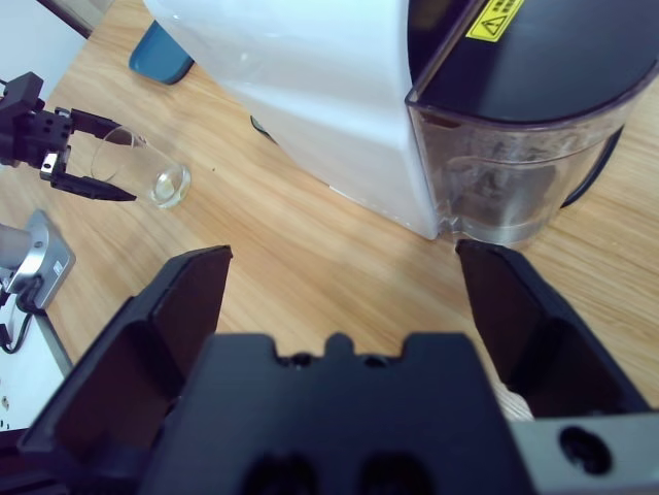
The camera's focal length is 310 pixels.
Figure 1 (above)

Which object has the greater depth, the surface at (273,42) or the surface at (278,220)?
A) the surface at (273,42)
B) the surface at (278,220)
B
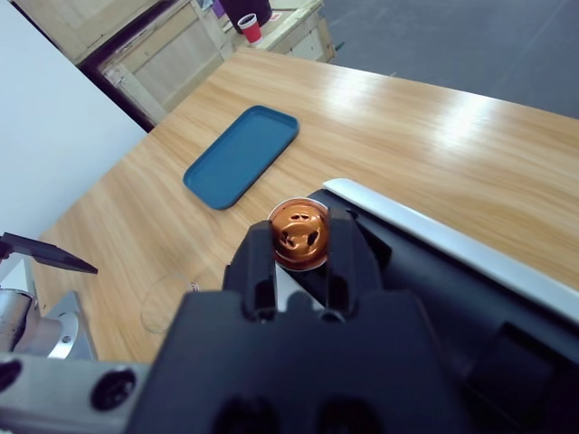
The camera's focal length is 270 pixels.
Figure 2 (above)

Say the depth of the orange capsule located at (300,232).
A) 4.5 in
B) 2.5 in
A
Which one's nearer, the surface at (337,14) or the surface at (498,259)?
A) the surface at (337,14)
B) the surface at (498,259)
B
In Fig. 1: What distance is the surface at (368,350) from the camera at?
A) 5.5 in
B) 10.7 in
B
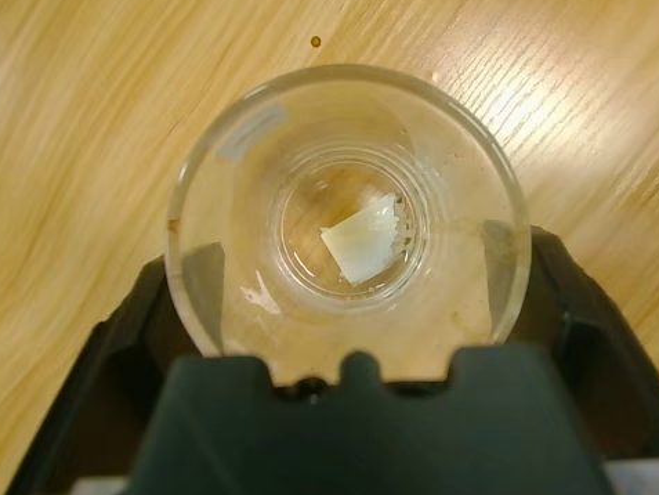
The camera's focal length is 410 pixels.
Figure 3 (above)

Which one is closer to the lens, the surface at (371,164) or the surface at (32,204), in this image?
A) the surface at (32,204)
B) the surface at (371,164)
B
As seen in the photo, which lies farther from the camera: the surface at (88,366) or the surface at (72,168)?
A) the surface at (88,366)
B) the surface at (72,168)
B
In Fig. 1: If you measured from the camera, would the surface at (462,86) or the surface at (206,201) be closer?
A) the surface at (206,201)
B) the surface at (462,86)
B
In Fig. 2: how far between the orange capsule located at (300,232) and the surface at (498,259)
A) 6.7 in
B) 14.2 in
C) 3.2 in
C
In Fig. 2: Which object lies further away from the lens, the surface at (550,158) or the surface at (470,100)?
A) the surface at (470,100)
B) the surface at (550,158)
A
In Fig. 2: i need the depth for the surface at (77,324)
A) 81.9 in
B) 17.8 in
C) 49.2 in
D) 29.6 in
B
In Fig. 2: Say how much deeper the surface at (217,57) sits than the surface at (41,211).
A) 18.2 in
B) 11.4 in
B
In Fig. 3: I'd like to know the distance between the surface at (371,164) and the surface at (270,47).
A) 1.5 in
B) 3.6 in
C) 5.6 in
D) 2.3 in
D
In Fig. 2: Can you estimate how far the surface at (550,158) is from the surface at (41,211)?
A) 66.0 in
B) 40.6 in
B
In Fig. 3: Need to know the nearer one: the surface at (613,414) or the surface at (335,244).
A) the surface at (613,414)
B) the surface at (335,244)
A
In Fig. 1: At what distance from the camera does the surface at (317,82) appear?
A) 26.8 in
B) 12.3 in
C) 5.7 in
C
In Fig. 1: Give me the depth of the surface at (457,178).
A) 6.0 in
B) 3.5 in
A
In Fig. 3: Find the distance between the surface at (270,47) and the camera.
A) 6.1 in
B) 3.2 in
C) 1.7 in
A
